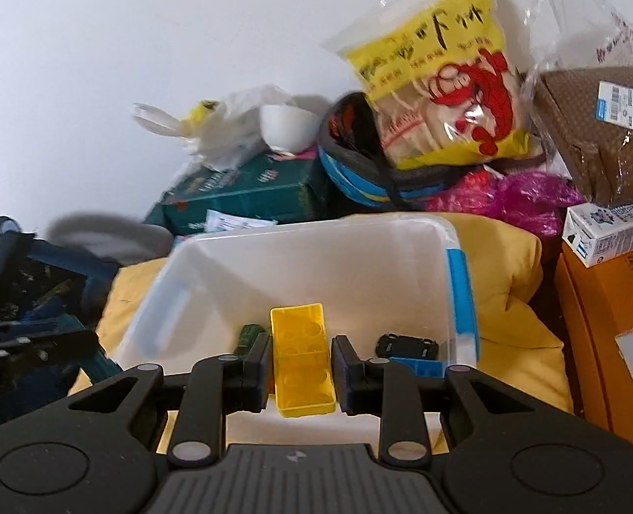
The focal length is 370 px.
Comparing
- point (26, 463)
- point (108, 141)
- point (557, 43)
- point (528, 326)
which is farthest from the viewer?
point (108, 141)

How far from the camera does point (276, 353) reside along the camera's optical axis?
135 millimetres

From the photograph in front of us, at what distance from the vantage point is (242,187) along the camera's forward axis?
0.534 metres

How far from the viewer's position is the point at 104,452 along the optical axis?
0.049 meters

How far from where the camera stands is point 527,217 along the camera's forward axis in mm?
373

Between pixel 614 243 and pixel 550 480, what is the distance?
310 millimetres

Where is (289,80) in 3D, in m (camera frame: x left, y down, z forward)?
(0.045, -0.304, 0.580)

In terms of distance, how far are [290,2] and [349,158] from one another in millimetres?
289

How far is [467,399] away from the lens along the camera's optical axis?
0.073 m

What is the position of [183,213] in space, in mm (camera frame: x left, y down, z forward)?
(218, -71, 575)

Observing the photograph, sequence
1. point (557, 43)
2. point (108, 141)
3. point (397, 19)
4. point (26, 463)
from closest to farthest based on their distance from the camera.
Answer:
point (26, 463), point (557, 43), point (397, 19), point (108, 141)

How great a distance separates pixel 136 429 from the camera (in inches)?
2.48

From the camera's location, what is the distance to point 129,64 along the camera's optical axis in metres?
0.591

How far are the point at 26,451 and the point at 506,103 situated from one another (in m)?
0.465

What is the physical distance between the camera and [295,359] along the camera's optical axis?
5.29 inches

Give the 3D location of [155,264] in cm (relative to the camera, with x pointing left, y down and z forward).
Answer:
(25.3, 1.1, 53.9)

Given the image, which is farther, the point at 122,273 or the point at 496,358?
the point at 122,273

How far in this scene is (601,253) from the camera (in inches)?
9.97

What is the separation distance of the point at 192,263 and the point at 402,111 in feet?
1.075

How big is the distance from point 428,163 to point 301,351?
1.241ft

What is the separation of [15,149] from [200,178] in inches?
28.75

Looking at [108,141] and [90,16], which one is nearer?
[90,16]

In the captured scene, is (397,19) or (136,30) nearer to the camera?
(397,19)
